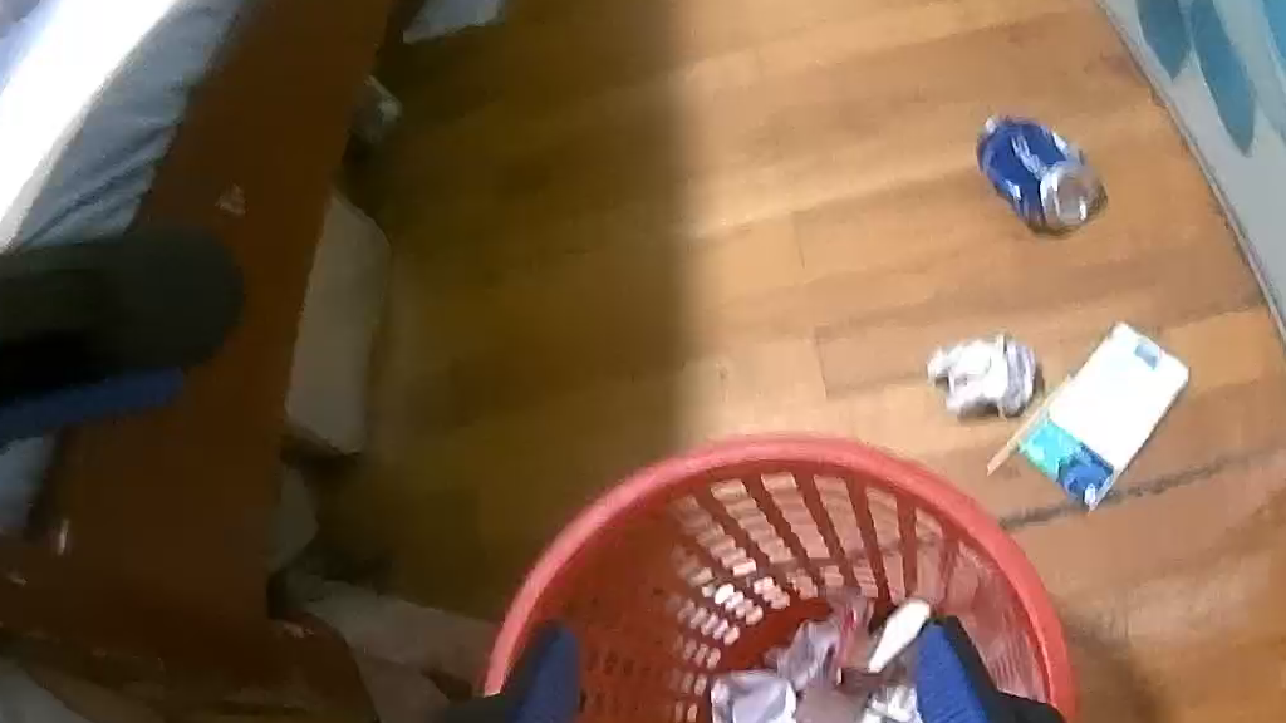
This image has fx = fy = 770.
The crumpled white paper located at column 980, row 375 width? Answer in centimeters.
6 centimeters.

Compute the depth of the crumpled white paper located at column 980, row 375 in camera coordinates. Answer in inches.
23 inches.

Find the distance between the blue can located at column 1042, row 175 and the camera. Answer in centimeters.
59 centimeters.

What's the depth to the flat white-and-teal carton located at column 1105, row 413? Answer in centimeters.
56 centimeters.

